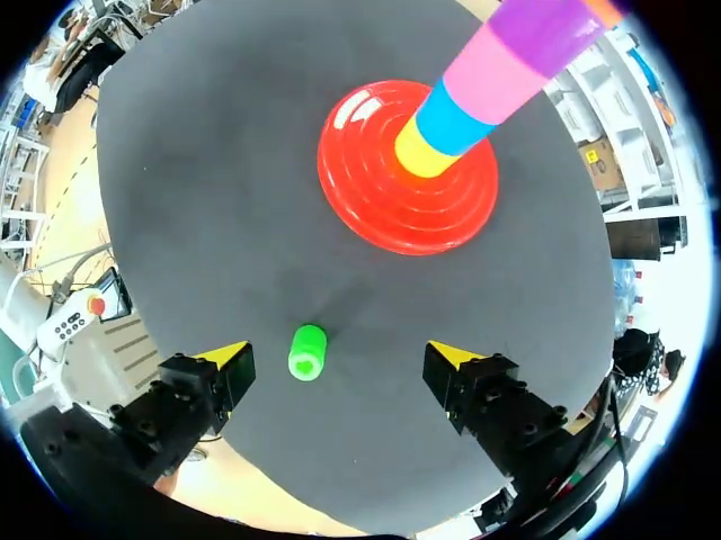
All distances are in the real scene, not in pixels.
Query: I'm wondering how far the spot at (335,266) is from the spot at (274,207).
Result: roughly 7 cm
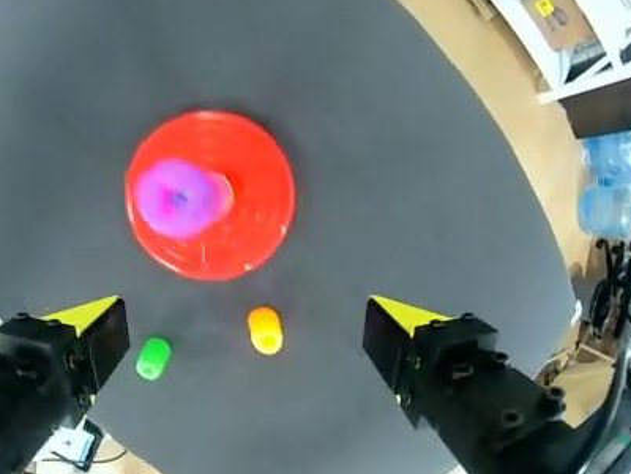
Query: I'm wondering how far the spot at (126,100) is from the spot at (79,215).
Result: roughly 14 cm
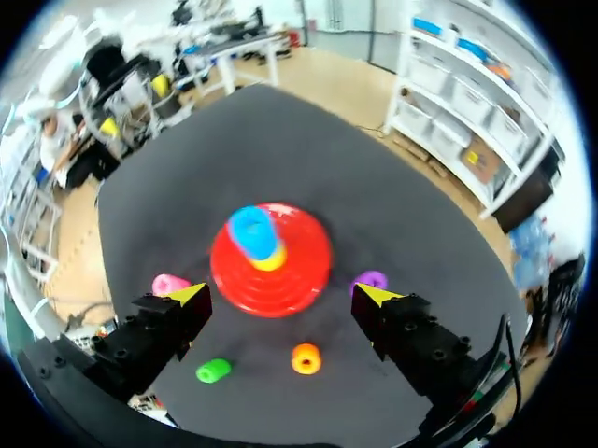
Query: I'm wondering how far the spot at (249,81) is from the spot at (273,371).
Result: roughly 294 cm
